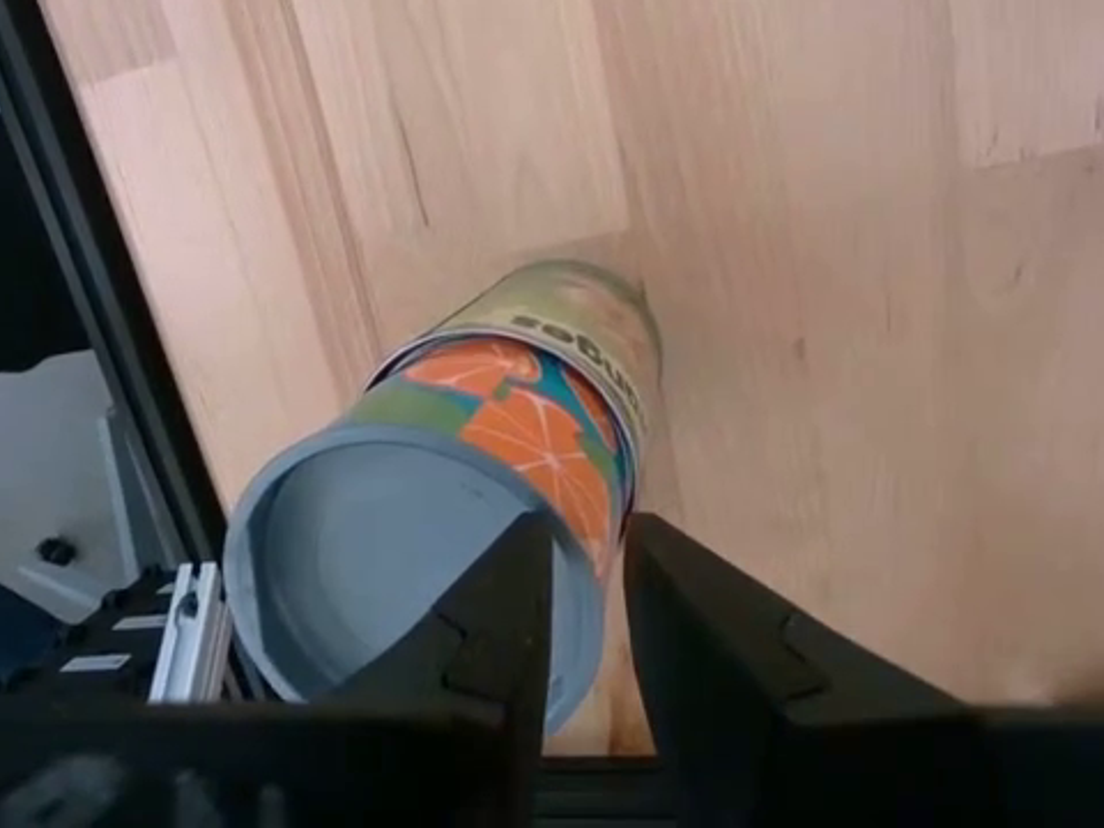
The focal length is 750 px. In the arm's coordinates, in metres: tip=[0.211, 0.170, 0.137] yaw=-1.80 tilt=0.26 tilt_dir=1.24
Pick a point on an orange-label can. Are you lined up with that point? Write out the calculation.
Orange-label can: pixel (484, 470)
Spot straight below the gripper: (631, 451)
Gap right in the image ≈ -0.015 m
Gap up in the image ≈ 0.012 m (as if seen from straight overhead; perspective puts the point's pixel below the landing spot)
Image right, in the arm's axes = (cos(yaw), sin(yaw)) = (cos(-1.80), sin(-1.80)) = (-0.227, -0.974)
Image up, in the arm's axes = (-sin(yaw), cos(yaw)) = (0.974, -0.227)
Move = gap right × image right + gap up × image up = -0.015 × (-0.227, -0.974) + 0.012 × (0.974, -0.227) = (0.015, 0.012) m
Target = tip + move = (0.211, 0.170) + (0.015, 0.012) = (0.226, 0.182) m
Length of the move = √(0.015² + 0.012²) = 0.019 m
Lined up (within 0.02 m)? 0.019 < 0.02, so yes
